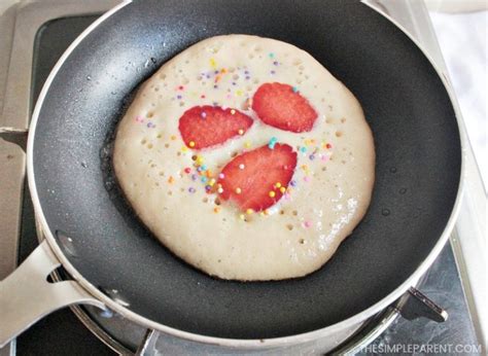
What's the distance between the red strawberry slice at (257,177) and the pancake at (198,177)? [cm]
=> Approx. 2.9 cm
Is the breadth of the pancake smaller than 30 cm?
=> Yes
Give your best guess for how wide the red strawberry slice at (257,177) is. [cm]
=> Approx. 2.7 cm
What's the end-to-end length of the red strawberry slice at (257,177)? [cm]
=> Approx. 4.1 cm
Give the depth of the red strawberry slice at (257,177) relative to the camera. [cm]
=> Approx. 39.7 cm
